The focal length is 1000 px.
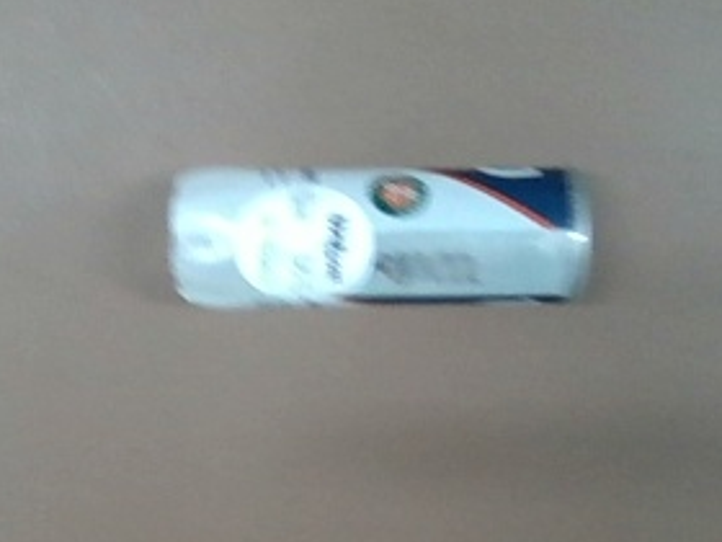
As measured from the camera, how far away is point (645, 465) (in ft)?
2.009

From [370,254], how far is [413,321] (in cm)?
9.0

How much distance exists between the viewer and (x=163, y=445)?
1.955ft

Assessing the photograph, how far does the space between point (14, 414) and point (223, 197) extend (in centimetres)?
19.9

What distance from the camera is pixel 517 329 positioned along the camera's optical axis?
60.1 centimetres

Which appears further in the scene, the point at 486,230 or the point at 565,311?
the point at 565,311

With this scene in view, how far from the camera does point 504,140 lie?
591 millimetres

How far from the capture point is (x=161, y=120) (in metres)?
0.579

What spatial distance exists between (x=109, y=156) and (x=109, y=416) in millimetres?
156

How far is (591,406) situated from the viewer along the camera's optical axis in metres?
0.608

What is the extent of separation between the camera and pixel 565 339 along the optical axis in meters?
0.603

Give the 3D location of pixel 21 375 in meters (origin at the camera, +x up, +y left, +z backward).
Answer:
(-0.063, 0.206, -0.587)

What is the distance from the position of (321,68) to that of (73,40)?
0.468 feet

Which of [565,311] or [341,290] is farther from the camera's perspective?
[565,311]

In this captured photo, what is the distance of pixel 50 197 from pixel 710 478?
0.428 metres

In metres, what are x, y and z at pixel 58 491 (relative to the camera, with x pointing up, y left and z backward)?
(-0.136, 0.188, -0.595)

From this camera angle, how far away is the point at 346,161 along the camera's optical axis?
1.925 feet

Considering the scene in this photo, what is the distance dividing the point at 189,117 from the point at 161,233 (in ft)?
0.226

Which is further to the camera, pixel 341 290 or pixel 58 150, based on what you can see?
pixel 58 150

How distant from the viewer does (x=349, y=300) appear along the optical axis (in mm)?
537

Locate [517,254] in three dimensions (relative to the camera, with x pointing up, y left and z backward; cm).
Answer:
(0.7, -7.8, -52.4)
